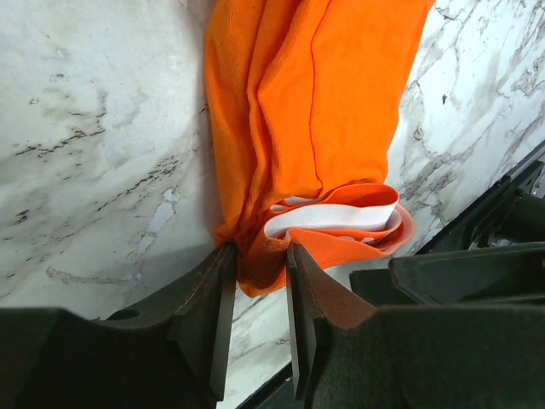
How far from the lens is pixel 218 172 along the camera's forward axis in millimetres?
126

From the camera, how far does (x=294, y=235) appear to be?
0.466 feet

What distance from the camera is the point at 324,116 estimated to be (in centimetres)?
13.4

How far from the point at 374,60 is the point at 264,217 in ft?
0.269

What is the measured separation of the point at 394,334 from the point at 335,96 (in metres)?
0.119

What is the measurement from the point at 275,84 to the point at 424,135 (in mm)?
154

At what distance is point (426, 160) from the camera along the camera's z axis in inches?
9.64

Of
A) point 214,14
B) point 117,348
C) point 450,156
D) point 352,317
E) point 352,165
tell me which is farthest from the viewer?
point 450,156

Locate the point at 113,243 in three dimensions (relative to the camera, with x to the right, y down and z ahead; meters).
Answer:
(-0.057, 0.012, 0.117)

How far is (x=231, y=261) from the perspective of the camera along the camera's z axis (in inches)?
4.93

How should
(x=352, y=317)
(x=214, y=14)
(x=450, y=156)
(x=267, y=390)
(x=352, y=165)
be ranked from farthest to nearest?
(x=450, y=156) → (x=267, y=390) → (x=352, y=165) → (x=214, y=14) → (x=352, y=317)

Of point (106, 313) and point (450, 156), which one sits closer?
point (106, 313)

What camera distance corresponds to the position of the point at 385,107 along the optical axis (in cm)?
15.7

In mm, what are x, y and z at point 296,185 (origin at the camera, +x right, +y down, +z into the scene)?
(9, -9, 133)

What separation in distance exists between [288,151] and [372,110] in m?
0.053

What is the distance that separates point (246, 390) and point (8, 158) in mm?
187

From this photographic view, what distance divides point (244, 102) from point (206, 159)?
1.06 inches

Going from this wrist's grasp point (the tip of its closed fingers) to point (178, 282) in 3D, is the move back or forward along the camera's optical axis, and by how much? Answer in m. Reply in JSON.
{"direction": "back", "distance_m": 0.053}

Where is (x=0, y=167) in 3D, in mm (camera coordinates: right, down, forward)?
(-74, -11, 88)

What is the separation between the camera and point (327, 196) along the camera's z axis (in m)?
0.148

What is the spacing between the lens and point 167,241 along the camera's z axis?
131 mm

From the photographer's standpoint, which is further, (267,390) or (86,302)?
(267,390)

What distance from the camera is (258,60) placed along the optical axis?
0.109 m

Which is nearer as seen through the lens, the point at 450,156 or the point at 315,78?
the point at 315,78

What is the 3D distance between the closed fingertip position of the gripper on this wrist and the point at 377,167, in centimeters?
7.2

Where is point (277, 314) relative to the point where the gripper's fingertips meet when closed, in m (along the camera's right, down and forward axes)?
(0.008, 0.045, 0.051)

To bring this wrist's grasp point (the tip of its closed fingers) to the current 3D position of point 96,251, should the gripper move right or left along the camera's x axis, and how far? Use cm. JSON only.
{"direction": "left", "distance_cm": 5.5}
